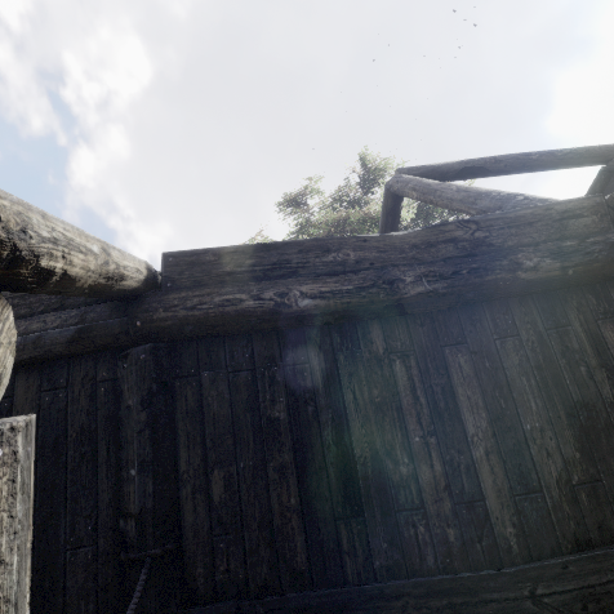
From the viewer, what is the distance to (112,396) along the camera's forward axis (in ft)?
11.0

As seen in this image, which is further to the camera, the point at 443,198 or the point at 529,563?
the point at 443,198

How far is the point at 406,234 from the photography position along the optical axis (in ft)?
13.3

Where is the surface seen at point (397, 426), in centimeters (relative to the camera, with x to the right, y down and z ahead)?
(75, 100, 357)

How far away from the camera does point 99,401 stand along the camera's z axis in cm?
333

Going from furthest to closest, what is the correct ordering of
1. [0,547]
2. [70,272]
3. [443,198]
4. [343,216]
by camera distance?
[343,216]
[443,198]
[70,272]
[0,547]

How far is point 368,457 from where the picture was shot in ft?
11.3

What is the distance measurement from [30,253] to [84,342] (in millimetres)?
2038

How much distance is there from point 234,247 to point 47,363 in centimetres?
194

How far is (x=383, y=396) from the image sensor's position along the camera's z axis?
3.63m

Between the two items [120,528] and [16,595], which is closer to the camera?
[16,595]

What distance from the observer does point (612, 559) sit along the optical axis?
3.37m

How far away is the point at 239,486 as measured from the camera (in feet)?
10.8

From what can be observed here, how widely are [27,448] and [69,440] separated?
2136 millimetres

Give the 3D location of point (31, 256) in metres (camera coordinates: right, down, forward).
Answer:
(-1.12, -0.21, 1.57)

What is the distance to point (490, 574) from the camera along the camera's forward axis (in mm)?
3266

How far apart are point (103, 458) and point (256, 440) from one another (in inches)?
49.3

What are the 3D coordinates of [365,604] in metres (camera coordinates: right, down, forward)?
(0.42, 2.19, 3.12)

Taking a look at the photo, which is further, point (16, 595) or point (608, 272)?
point (608, 272)

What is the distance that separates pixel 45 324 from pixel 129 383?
36.5 inches

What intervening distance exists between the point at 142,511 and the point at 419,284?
297 centimetres

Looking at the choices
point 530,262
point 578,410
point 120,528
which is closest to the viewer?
point 120,528

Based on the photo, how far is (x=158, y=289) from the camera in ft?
12.1
